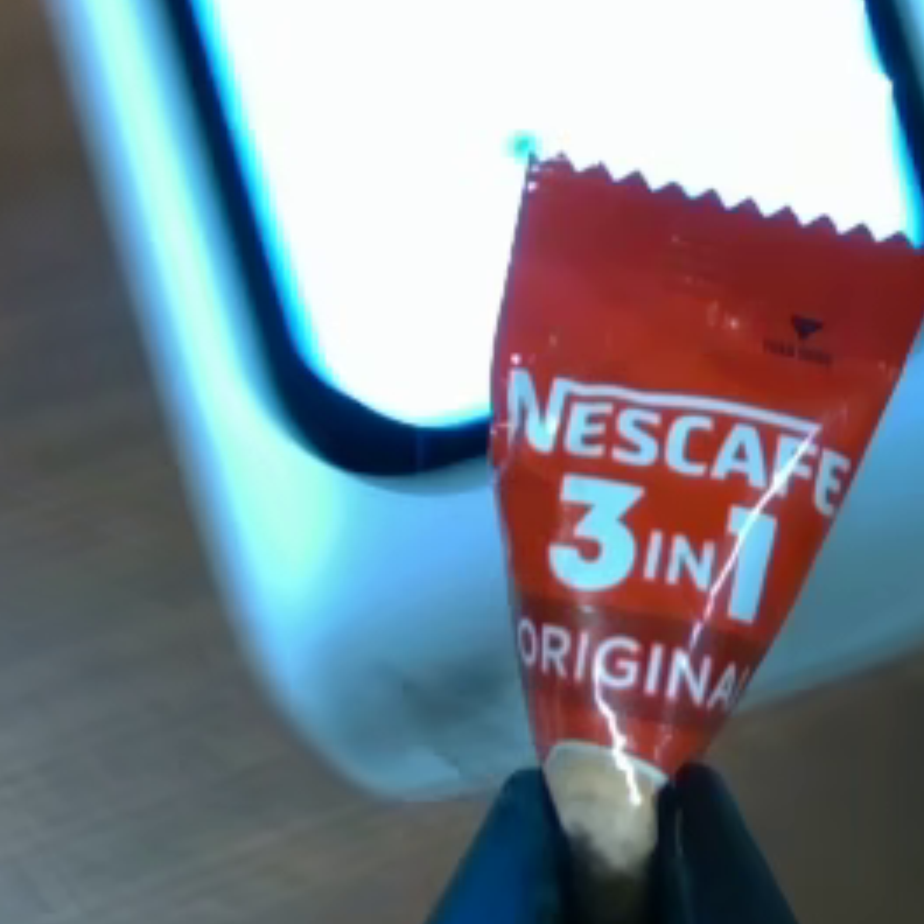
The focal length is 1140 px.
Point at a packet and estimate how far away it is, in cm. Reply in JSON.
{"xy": [708, 320], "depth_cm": 9.5}
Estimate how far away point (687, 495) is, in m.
0.092
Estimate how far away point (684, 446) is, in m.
0.093
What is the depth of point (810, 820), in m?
0.163
